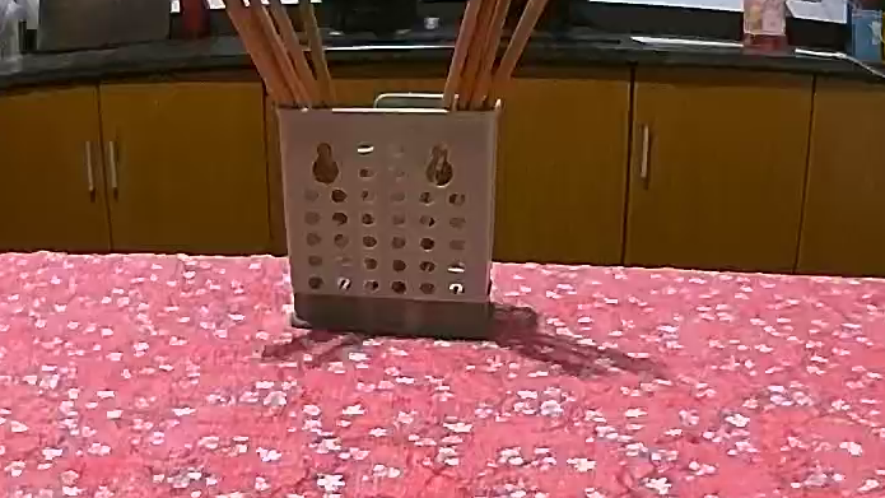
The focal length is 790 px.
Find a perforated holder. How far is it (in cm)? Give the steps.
Position in the image: (394, 184)
Edge pixels: (285, 212), (493, 217)
Size in pixels = sqrt((493 - 285)^2 + (217 - 212)^2) = 208 px
Actual size: about 12.8 cm
Depth = focal length * actual size / size in pixels = 790 * 12.8 / 208 = 48.6 cm
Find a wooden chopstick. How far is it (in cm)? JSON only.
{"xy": [308, 80], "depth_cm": 43.8}
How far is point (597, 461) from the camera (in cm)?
35.6
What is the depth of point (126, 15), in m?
1.927
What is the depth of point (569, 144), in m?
1.590
